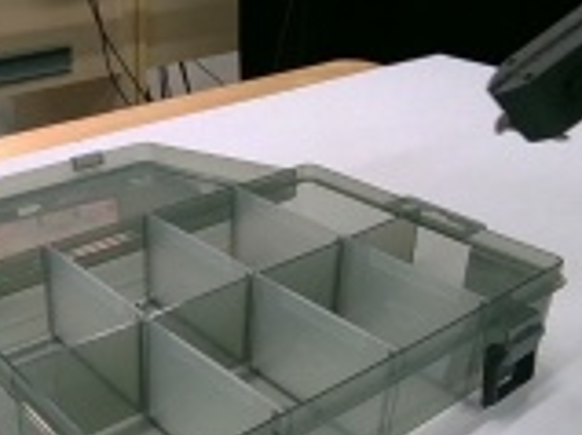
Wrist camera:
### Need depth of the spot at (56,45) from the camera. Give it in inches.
62.6

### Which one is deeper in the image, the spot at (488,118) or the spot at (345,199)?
spot at (488,118)

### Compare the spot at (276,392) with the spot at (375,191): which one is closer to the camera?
spot at (276,392)

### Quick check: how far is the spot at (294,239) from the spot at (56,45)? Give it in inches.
54.9

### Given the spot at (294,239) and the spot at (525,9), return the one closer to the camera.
spot at (294,239)

